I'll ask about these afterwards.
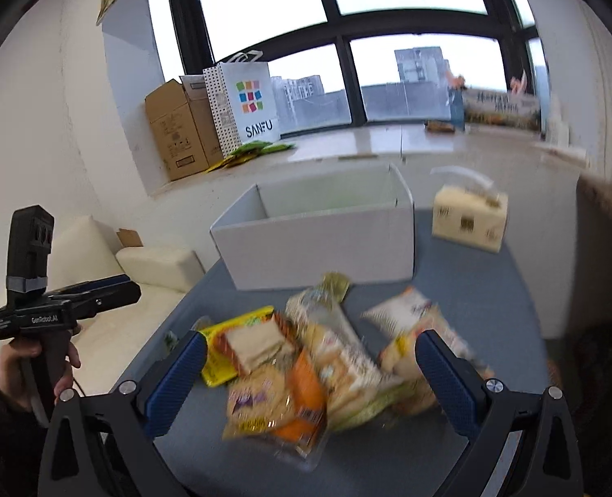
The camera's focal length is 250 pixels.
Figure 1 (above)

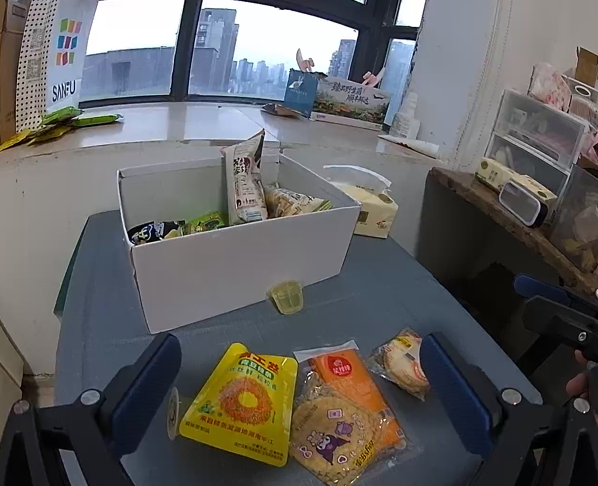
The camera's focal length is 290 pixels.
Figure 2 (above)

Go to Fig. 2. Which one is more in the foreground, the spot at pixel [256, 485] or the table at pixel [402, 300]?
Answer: The spot at pixel [256, 485].
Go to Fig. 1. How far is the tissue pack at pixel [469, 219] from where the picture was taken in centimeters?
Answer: 34.8cm.
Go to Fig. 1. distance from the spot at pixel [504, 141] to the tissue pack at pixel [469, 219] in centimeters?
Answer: 40.2cm.
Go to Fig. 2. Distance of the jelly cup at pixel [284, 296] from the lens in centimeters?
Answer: 35.2cm.
